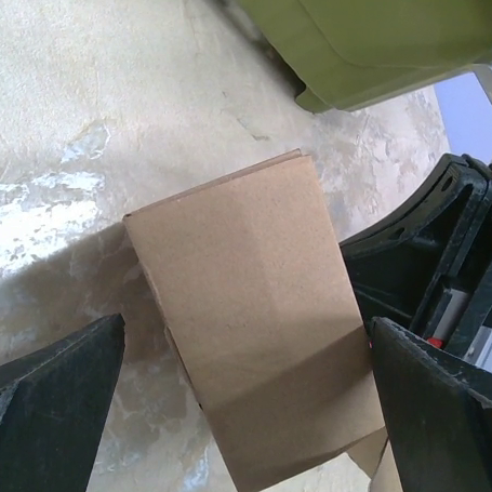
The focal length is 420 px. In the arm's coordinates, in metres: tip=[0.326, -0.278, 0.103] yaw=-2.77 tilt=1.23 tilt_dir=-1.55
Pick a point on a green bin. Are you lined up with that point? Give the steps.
Green bin: at (361, 50)
Spot straight below the gripper: (245, 326)
Gap right in the image ~ 0.109 m
Gap up in the image ~ 0.186 m
Image right, in the arm's axes = (cos(yaw), sin(yaw)) = (cos(-2.77), sin(-2.77)) = (-0.932, -0.363)
Image up, in the arm's axes = (-sin(yaw), cos(yaw)) = (0.363, -0.932)
Move = gap right * image right + gap up * image up = 0.109 * (-0.932, -0.363) + 0.186 * (0.363, -0.932) = (-0.034, -0.213) m
Goal = tip + move = (0.326, -0.278) + (-0.034, -0.213) = (0.292, -0.491) m
Distance to move = sqrt((-0.034)**2 + (-0.213)**2) = 0.216 m
Lined up (within 0.02 m)? 0.216 >= 0.02, so no
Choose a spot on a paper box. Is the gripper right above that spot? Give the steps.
Paper box: at (238, 252)
Spot straight below the gripper: (245, 326)
Gap right in the image ~ -0.019 m
Gap up in the image ~ 0.020 m
Image right, in the arm's axes = (cos(yaw), sin(yaw)) = (cos(-2.77), sin(-2.77)) = (-0.932, -0.363)
Image up, in the arm's axes = (-sin(yaw), cos(yaw)) = (0.363, -0.932)
Move = gap right * image right + gap up * image up = -0.019 * (-0.932, -0.363) + 0.020 * (0.363, -0.932) = (0.025, -0.012) m
Goal = tip + move = (0.326, -0.278) + (0.025, -0.012) = (0.351, -0.290) m
Distance to move = sqrt(0.025**2 + (-0.012)**2) = 0.028 m
Lined up (within 0.02 m)? 0.028 >= 0.02, so no
